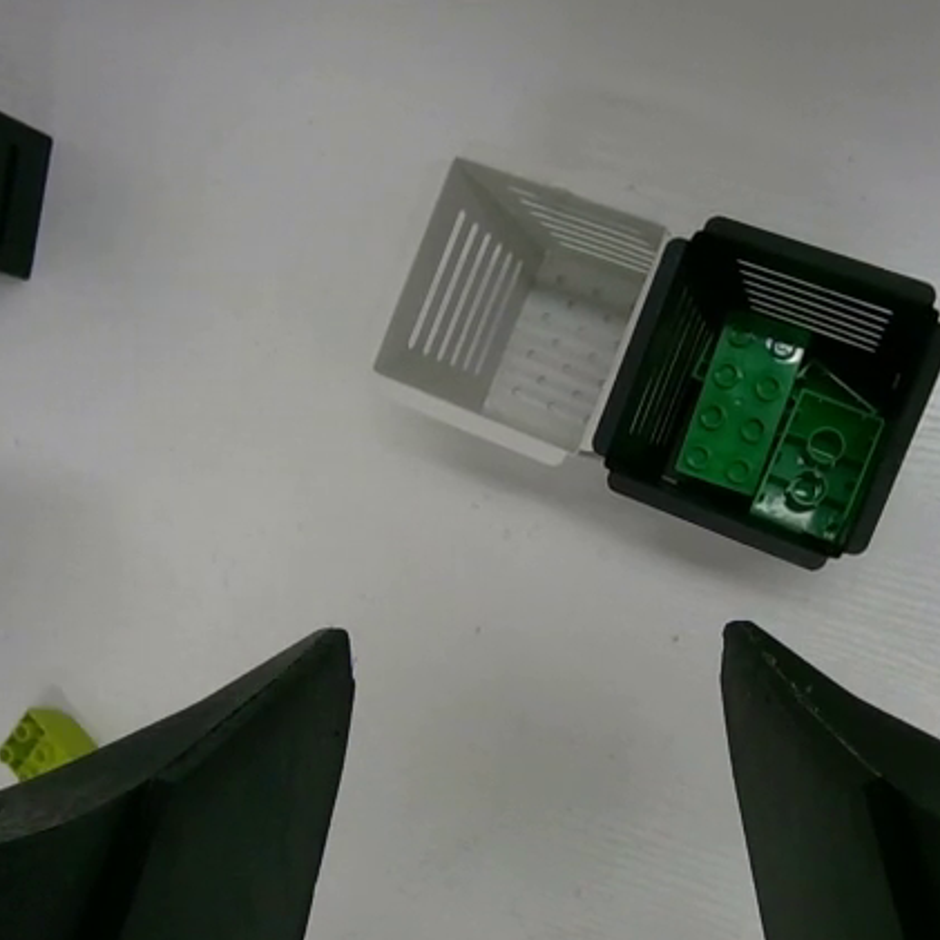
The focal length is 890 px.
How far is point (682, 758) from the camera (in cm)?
36.8
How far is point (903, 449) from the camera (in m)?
0.244
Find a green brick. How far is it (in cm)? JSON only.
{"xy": [818, 472], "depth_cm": 31.0}
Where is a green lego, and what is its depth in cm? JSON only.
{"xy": [43, 740], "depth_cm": 43.4}
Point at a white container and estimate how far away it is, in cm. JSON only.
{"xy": [525, 286], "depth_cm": 37.5}
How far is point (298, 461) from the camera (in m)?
0.413
